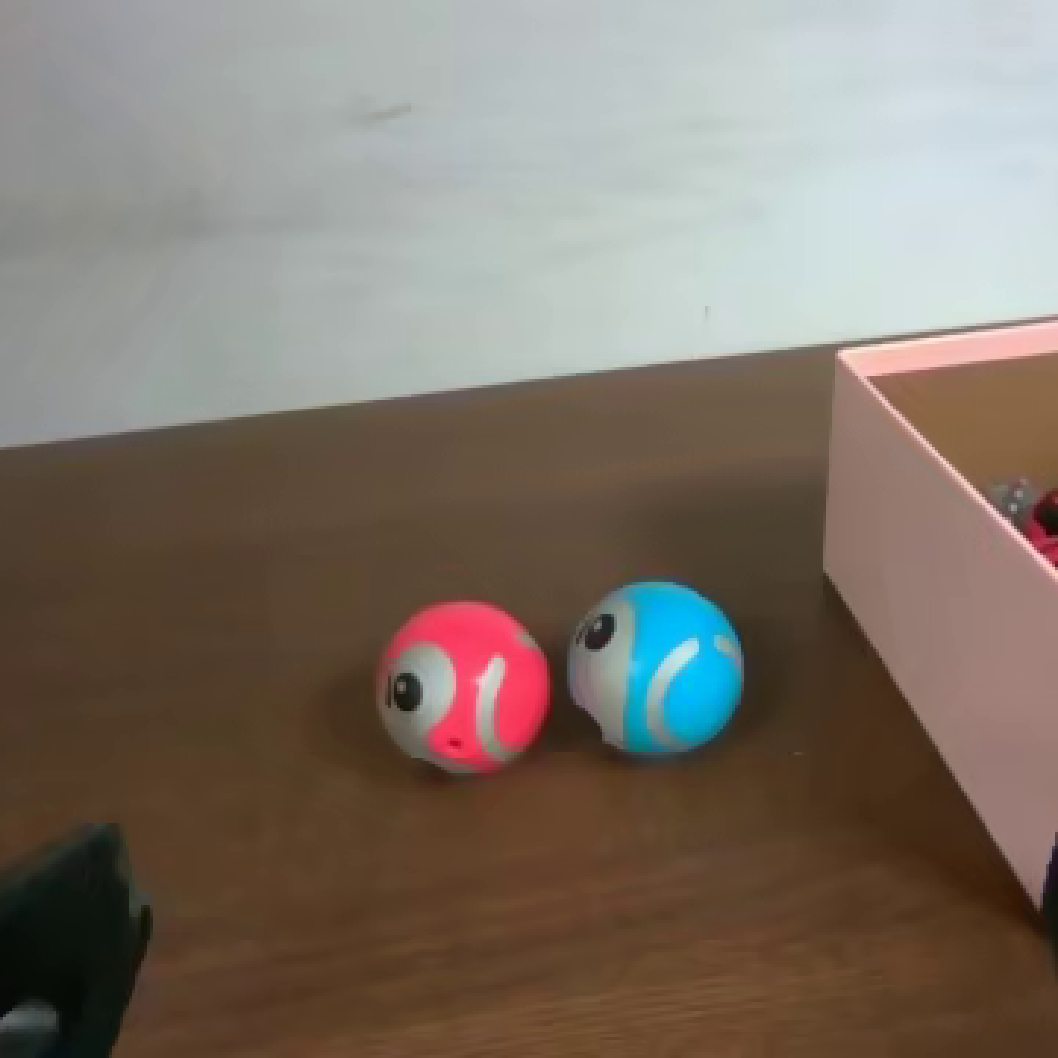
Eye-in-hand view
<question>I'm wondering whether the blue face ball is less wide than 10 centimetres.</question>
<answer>yes</answer>
